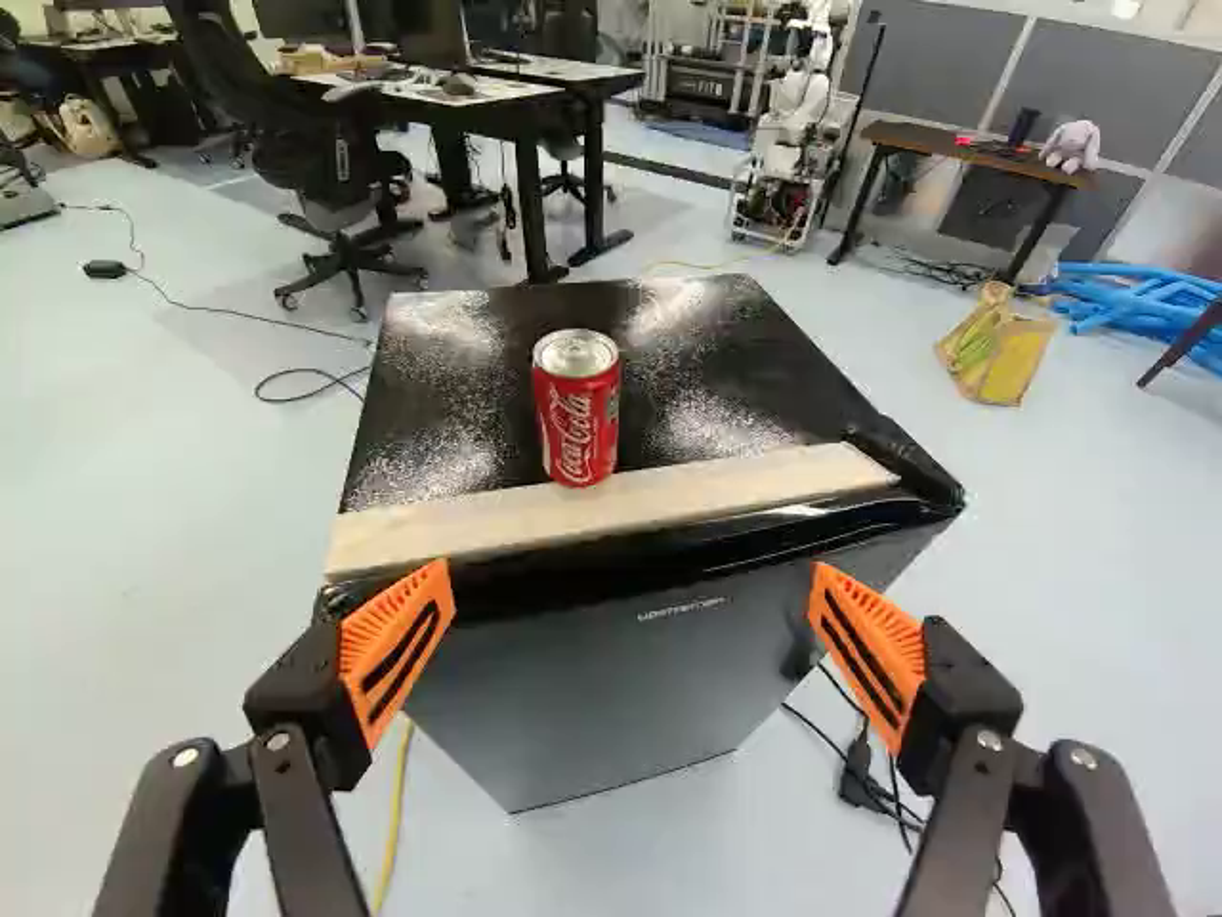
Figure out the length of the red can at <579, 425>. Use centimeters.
11.2cm
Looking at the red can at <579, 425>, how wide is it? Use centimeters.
5.3cm
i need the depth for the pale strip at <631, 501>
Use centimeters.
34.3cm
